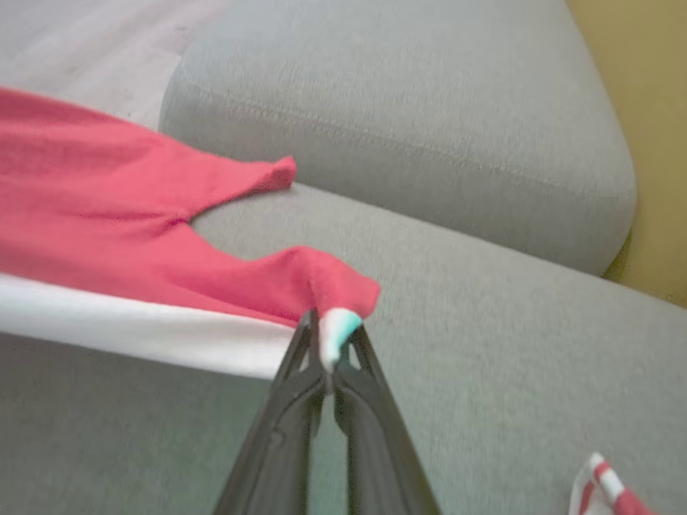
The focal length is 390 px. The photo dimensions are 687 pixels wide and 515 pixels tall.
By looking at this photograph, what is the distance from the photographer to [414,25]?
511 millimetres

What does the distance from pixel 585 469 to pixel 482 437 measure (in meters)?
0.048

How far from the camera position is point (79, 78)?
0.925 metres

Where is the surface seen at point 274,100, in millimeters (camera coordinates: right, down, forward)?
(-71, -161, 413)

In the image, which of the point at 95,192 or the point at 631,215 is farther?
the point at 631,215

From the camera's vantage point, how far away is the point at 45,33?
3.346 feet

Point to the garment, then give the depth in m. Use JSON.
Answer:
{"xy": [24, 203], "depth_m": 0.195}

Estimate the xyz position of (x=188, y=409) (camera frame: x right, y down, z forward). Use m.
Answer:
(-0.067, 0.066, 0.162)

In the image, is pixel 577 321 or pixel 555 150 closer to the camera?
pixel 577 321

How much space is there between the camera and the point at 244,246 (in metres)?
0.233

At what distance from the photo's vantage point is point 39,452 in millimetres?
140

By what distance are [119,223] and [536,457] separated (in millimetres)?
244

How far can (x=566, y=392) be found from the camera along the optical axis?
21.3 centimetres

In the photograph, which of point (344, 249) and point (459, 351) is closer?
point (459, 351)

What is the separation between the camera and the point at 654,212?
450 millimetres

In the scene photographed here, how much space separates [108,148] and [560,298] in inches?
12.43

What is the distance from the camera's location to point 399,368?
198mm

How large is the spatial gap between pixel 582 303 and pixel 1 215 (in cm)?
35.0
